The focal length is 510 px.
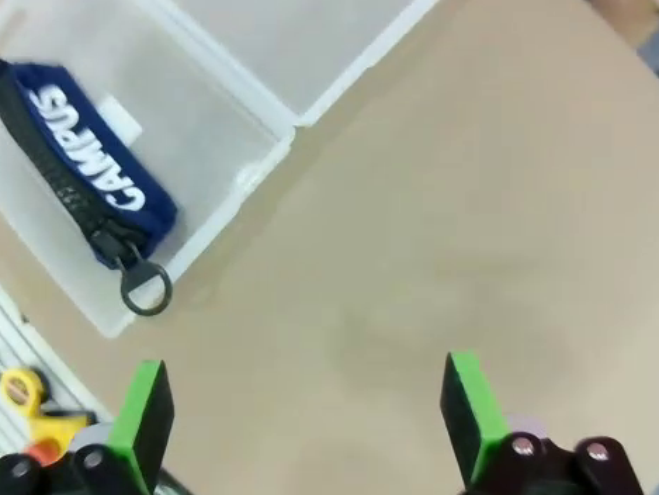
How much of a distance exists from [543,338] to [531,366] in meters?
0.03

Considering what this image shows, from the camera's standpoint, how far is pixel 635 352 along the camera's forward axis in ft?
1.35

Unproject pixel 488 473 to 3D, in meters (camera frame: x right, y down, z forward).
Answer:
(0.031, 0.044, 0.090)

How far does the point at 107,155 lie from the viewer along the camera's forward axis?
1.342ft

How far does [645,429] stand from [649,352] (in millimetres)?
80

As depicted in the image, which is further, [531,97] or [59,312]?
[59,312]

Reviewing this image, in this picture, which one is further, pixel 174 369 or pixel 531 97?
pixel 174 369

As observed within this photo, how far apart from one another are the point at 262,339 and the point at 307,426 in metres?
0.09

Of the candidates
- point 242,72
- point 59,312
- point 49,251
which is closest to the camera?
point 242,72

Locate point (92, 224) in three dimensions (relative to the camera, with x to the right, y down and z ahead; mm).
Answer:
(-176, -16, 350)

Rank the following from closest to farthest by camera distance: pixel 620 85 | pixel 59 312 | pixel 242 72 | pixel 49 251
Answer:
pixel 242 72, pixel 49 251, pixel 620 85, pixel 59 312

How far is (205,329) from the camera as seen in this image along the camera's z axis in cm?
43.6

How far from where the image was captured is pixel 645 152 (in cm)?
40.5

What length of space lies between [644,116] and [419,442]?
0.36 m

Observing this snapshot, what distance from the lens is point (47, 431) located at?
1.752 ft

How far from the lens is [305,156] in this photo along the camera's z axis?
424 mm

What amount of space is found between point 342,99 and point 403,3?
104 millimetres

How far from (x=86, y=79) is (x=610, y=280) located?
51.9 cm

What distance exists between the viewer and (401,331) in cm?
42.5

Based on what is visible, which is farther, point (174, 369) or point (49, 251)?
point (174, 369)

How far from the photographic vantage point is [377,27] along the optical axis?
411mm

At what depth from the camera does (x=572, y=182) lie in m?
0.41

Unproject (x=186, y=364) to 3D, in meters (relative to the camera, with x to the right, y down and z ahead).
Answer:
(-0.127, 0.106, 0.439)
